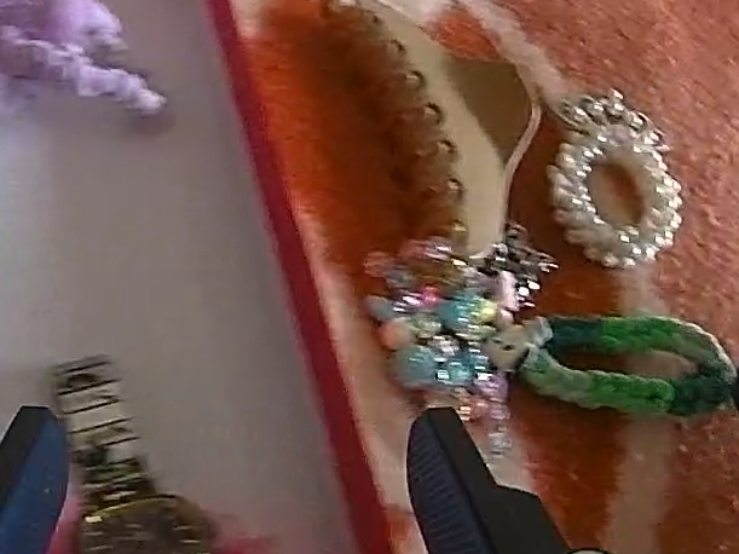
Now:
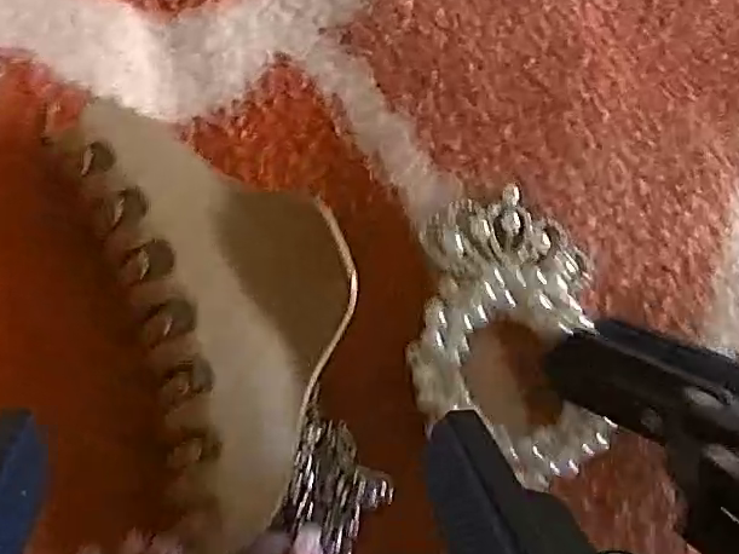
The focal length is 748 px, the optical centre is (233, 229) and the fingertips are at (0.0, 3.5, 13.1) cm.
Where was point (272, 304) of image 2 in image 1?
[485, 121]
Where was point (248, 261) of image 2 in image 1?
[470, 94]
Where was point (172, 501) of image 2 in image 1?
[430, 227]
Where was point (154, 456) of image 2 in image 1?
[412, 206]
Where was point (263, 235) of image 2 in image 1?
[477, 80]
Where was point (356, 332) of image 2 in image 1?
[535, 142]
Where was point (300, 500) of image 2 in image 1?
[499, 257]
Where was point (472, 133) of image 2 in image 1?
[585, 61]
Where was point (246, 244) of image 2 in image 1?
[468, 84]
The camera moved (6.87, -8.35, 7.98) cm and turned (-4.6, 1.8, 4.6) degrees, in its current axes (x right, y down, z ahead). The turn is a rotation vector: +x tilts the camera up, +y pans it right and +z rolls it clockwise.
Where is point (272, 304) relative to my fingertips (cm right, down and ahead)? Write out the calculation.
Match in image 1: (485, 121)
Lens distortion: small
Corrected for the turn = (485, 121) rotated by (4.6, -1.8, -4.6) degrees = (451, 41)
Shift in y = 41 − 304 = -263 px
Pixels from centre = 41 − 229 = -188 px
Depth = (focal length × move down − pixels from centre × move ahead) / shift = (748 × (-8.35) − (-188) × 7.98) / (-263) = (-6245.8 − (-1500.24)) / (-263) = -4745.56 / (-263) = 18.0 cm
Right of the camera = (x − centre x) × depth / focal length = (272 − 233) × 18.0 / 748 = 0.9 cm
Down from the camera = (y − centre y) × depth / focal length = (304 − 229) × 18.0 / 748 = 1.8 cm
From the fingertips = (right, down, depth) − fingertips = (0.9, 1.8, 18.0) − (0.0, 3.5, 13.1) = (0.9, -1.7, 4.9) cm
If I closed now, would that point be between the fingertips? no
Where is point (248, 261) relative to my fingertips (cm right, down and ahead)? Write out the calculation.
Match in image 1: (470, 94)
Lens distortion: small
Corrected for the turn = (470, 94) rotated by (4.6, -1.8, -4.6) degrees = (435, 15)
Shift in y = 15 − 261 = -246 px
Pixels from centre = 15 − 229 = -214 px
Depth = (focal length × move down − pixels from centre × move ahead) / shift = (748 × (-8.35) − (-214) × 7.98) / (-246) = (-6245.8 − (-1707.72)) / (-246) = -4538.08 / (-246) = 18.4 cm
Right of the camera = (x − centre x) × depth / focal length = (248 − 233) × 18.4 / 748 = 0.4 cm
Down from the camera = (y − centre y) × depth / focal length = (261 − 229) × 18.4 / 748 = 0.8 cm
From the fingertips = (right, down, depth) − fingertips = (0.4, 0.8, 18.4) − (0.0, 3.5, 13.1) = (0.4, -2.7, 5.3) cm
If I closed now, would that point be between the fingertips? no
